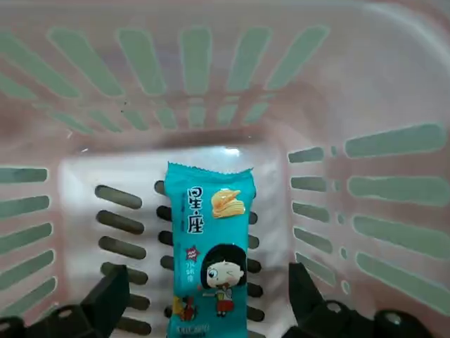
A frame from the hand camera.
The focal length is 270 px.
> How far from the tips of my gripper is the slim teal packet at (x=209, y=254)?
8 millimeters
